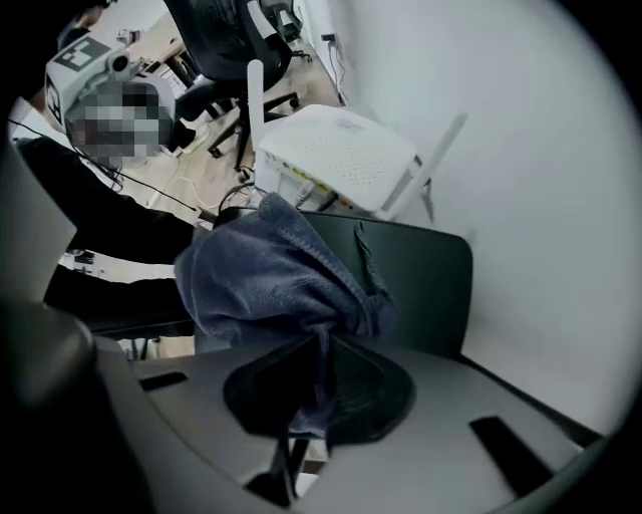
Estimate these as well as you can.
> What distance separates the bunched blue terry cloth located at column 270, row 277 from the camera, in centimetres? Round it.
~11 centimetres
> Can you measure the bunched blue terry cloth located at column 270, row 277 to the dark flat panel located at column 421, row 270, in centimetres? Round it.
~12 centimetres
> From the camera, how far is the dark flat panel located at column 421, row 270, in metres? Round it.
~0.11 metres
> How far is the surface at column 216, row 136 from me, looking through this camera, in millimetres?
~869 millimetres
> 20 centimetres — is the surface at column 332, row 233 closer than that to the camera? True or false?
true
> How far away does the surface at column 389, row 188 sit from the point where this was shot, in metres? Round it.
~0.14 metres
